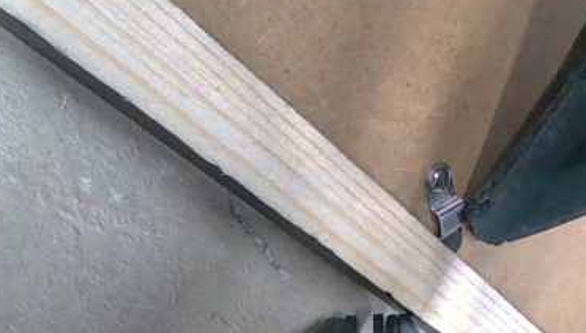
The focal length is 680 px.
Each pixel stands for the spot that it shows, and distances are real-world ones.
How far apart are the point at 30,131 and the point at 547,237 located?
0.399 ft

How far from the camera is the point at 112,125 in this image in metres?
0.117

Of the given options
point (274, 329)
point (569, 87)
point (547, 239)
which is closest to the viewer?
point (569, 87)

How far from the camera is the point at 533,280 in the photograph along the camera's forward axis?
0.545 feet

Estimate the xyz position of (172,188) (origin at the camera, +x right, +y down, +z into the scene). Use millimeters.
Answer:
(-21, 4, 124)

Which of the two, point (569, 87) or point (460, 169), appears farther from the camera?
point (460, 169)

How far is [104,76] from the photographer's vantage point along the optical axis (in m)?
0.104

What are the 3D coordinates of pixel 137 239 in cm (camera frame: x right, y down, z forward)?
(-2.6, 1.3, 12.3)

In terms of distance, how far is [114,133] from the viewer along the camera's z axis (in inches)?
4.61

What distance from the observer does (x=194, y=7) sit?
113mm

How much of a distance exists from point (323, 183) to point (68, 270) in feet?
0.147

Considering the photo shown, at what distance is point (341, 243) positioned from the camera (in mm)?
127

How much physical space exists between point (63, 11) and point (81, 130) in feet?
0.069

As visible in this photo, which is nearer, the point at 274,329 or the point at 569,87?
the point at 569,87

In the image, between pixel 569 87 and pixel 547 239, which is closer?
pixel 569 87

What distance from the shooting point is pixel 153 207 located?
12.3 centimetres

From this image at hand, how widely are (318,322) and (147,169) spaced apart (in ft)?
0.169

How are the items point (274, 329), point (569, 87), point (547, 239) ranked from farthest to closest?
point (547, 239), point (274, 329), point (569, 87)

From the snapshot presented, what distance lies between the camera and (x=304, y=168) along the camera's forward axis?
0.395ft

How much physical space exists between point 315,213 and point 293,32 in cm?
3.2

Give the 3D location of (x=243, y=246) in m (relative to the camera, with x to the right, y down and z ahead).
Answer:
(-0.009, 0.016, 0.134)

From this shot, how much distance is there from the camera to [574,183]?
13.7cm
